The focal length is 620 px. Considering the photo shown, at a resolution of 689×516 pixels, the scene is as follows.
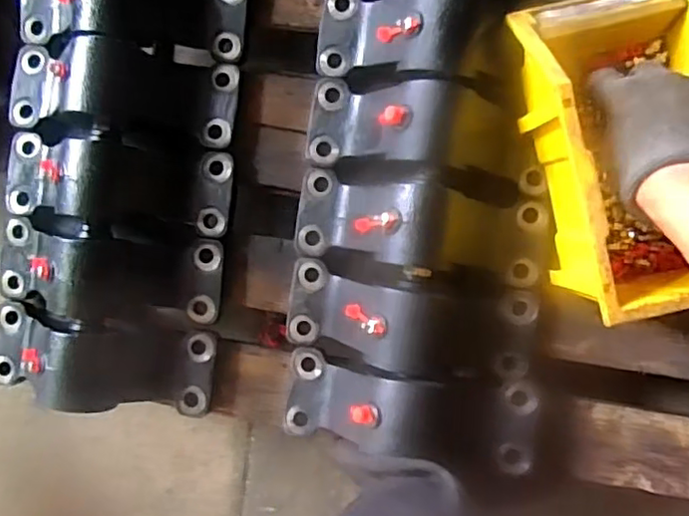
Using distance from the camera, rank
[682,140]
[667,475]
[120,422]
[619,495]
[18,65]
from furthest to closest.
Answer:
[120,422] > [619,495] > [18,65] > [667,475] > [682,140]

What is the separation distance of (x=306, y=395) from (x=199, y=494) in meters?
0.270

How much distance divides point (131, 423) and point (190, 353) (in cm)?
25.8

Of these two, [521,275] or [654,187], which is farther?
[521,275]

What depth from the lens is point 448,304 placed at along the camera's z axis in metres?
0.702

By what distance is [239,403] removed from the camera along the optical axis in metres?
0.604

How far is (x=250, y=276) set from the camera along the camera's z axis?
0.605 m

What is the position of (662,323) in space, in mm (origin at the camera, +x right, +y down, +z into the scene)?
(268, 55, 531)

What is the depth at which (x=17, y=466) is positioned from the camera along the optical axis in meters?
0.811

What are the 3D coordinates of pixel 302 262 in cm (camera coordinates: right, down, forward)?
(-3.9, 0.4, 58.1)

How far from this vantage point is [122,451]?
0.791 meters

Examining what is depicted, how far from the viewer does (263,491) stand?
0.738 meters

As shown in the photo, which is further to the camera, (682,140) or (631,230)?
(631,230)

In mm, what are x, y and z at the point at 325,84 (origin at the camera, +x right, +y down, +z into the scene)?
(-18, -161, 576)

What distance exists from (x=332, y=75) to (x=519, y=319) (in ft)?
0.918

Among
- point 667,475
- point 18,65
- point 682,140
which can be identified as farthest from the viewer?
point 18,65

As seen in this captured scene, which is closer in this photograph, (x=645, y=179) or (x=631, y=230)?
(x=645, y=179)

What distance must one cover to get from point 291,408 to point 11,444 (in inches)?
17.93

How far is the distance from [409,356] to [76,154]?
1.105ft

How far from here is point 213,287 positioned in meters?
0.593

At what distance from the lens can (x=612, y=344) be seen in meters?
0.545

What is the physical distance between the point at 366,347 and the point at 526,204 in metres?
0.191

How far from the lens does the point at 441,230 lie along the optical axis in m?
0.510
